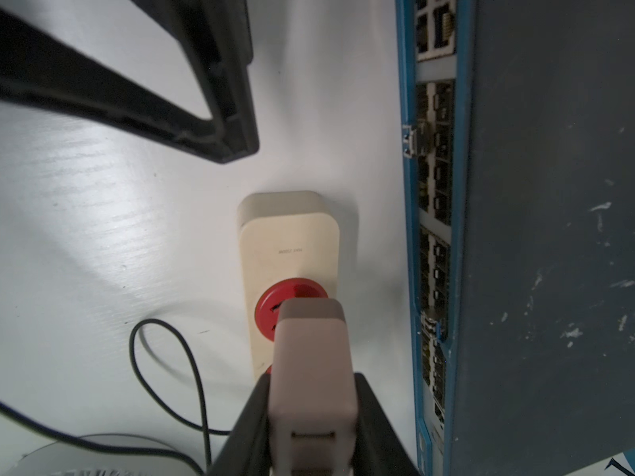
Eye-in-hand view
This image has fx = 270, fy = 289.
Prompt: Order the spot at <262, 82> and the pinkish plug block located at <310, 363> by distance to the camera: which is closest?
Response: The pinkish plug block located at <310, 363>

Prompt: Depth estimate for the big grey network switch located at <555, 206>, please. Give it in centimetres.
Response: About 12.4 centimeters

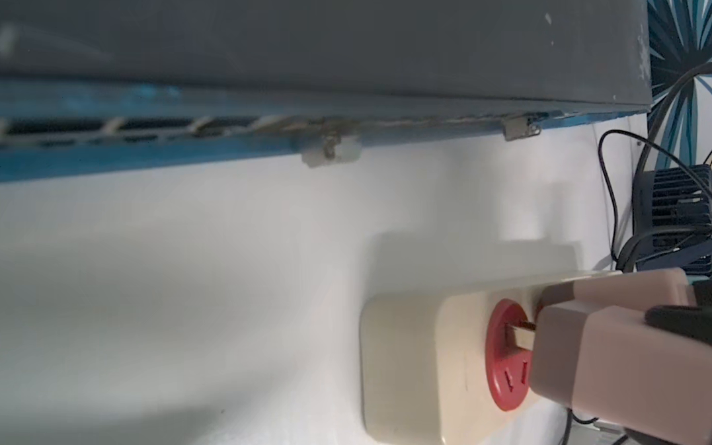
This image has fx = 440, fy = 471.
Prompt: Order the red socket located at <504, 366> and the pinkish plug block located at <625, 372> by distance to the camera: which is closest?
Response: The pinkish plug block

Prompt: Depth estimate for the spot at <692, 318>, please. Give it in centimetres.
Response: About 11.5 centimeters

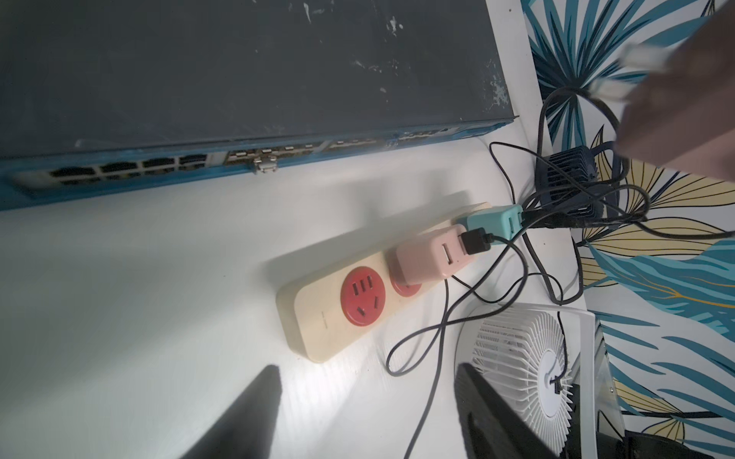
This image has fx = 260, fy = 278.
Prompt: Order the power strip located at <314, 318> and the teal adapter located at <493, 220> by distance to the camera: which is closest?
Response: The power strip

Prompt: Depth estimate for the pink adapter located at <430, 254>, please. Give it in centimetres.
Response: About 15.7 centimeters

